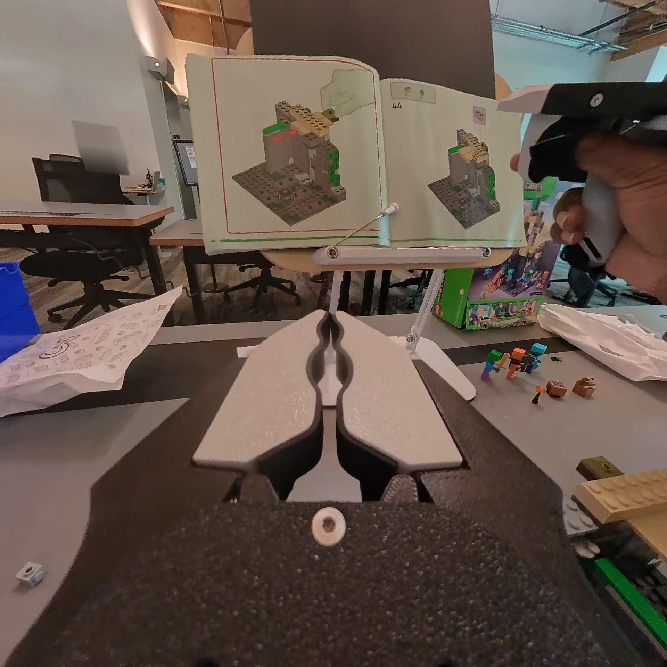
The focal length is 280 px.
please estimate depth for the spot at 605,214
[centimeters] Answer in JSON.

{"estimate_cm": 19.3}

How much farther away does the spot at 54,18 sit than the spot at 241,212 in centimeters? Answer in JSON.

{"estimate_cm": 259.3}

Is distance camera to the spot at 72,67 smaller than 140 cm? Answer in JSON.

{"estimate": false}

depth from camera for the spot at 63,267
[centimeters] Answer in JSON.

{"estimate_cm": 164.4}

